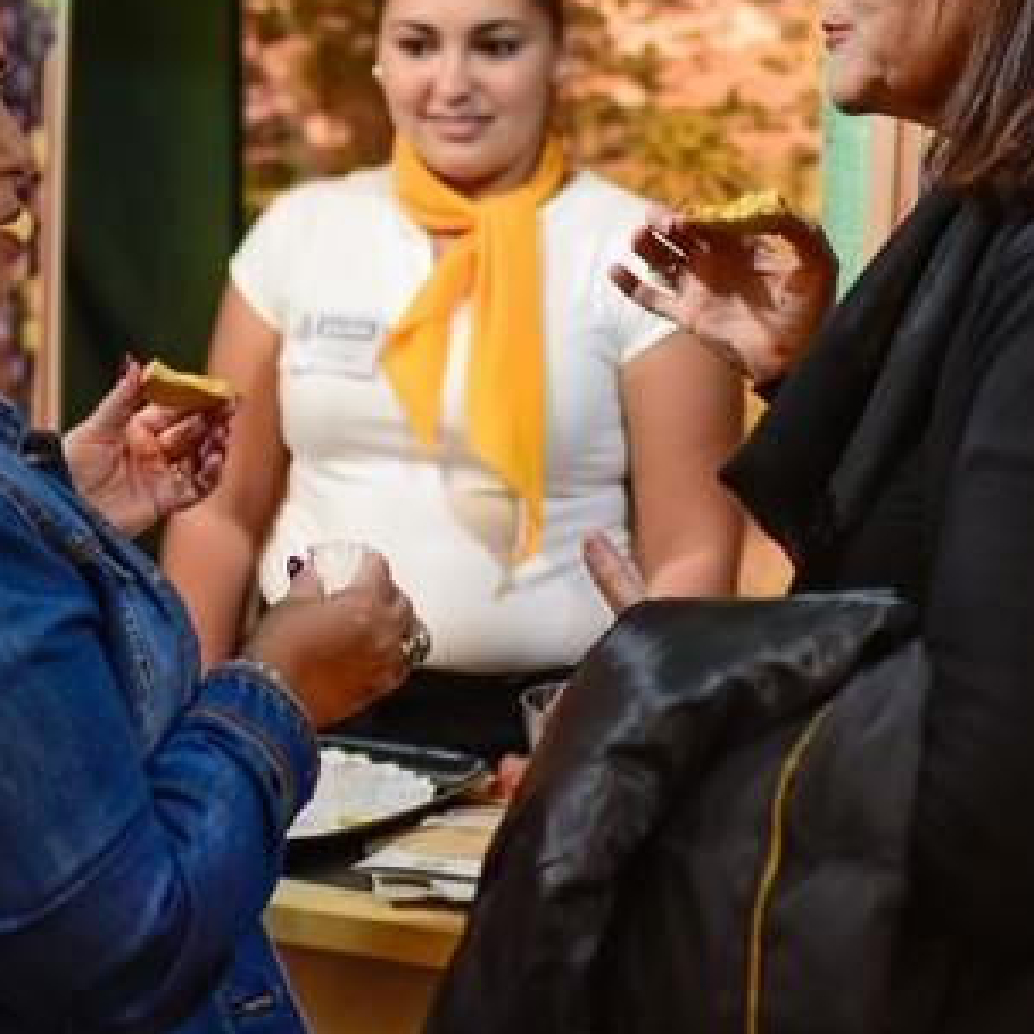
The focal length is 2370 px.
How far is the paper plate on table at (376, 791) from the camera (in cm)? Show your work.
Edges: (311, 794), (487, 768)
Physical size ≈ 15.9 cm
Size in pixels = √((487 − 311)² + (794 − 768)²) = 178 px
Distance from the camera = focal length × physical size ÷ size in pixels = 2370 × 15.9 ÷ 178 = 211.7 cm
